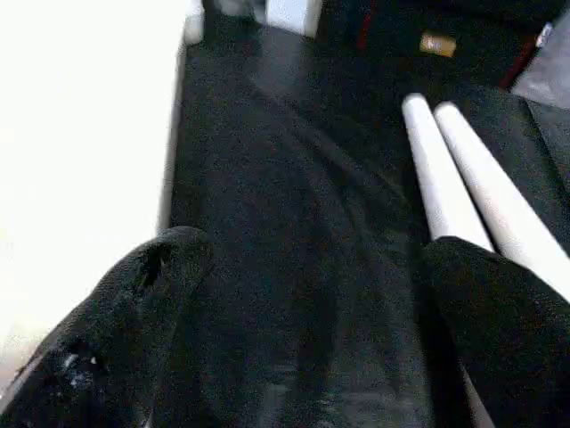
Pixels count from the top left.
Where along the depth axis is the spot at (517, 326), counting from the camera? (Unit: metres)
Approx. 0.071 metres
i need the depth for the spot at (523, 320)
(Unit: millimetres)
Approx. 70 millimetres
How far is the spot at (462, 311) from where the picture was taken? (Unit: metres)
Approx. 0.085 metres
